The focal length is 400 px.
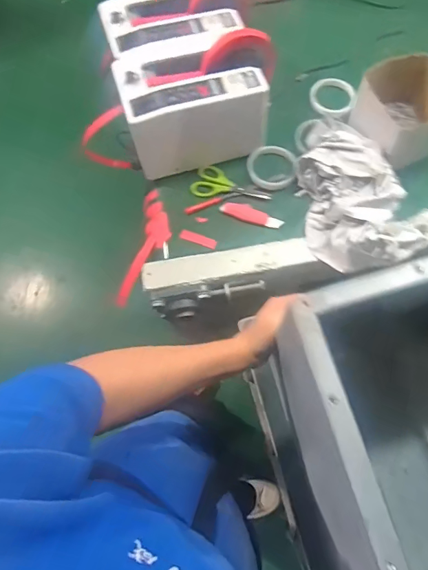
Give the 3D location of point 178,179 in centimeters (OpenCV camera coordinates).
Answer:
(-5.7, -18.2, 68.1)

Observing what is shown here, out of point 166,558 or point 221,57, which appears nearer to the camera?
point 166,558

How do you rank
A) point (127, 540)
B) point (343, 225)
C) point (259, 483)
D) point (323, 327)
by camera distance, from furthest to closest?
point (259, 483) → point (343, 225) → point (323, 327) → point (127, 540)

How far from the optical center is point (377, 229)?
551 millimetres

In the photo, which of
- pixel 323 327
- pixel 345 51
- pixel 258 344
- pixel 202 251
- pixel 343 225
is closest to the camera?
pixel 323 327

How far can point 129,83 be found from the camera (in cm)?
58.5

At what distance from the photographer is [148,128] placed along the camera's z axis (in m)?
0.57

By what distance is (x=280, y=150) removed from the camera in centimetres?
66.3

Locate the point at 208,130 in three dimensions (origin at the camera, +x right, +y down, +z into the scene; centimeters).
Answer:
(-0.6, -23.5, 58.9)

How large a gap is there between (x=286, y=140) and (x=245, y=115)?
0.16m

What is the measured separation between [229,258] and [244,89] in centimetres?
25.6

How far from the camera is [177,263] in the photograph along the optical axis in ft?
2.06

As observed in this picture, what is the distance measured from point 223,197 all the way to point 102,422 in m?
0.41

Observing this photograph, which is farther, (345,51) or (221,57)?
(345,51)

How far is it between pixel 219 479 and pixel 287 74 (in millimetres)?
1035

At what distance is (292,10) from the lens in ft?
2.57

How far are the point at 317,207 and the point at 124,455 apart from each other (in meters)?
0.44

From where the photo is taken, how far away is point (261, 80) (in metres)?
0.57

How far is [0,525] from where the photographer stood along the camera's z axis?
0.19 metres

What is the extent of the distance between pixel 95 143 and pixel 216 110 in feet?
0.76

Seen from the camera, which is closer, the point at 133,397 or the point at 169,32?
the point at 133,397

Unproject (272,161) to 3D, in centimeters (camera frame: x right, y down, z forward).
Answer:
(10.3, -21.6, 67.1)

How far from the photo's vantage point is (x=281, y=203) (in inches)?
25.61
